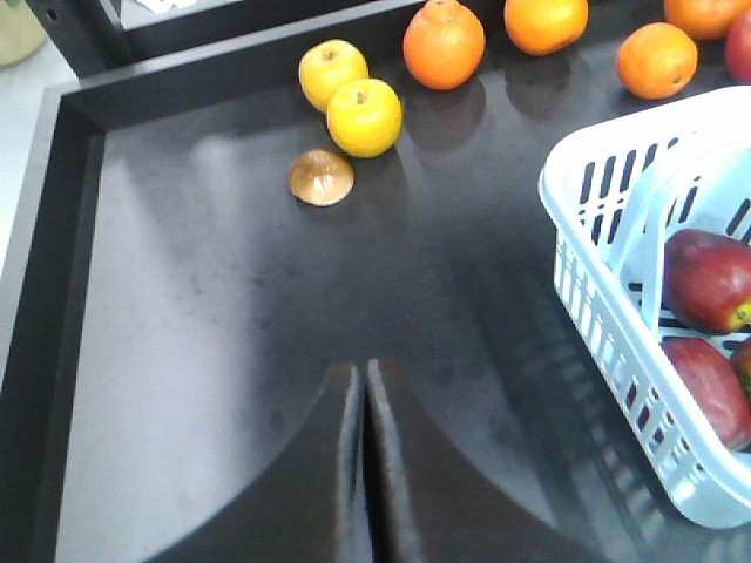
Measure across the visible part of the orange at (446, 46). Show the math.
Actual size ≈ 9.1 cm
Endpoints: (409, 22), (476, 67)
Apparent size = √((476 − 409)² + (67 − 22)²) = 81 px
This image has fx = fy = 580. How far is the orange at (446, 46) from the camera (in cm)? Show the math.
Distance from the camera = focal length × actual size ÷ apparent size = 580 × 9.1 ÷ 81 = 65.2 cm
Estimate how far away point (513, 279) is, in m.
0.53
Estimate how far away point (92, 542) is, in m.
0.45
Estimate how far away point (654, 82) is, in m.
0.59
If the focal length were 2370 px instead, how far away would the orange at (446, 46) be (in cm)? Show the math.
Distance from the camera = focal length × actual size ÷ apparent size = 2370 × 9.1 ÷ 81 = 266.3 cm
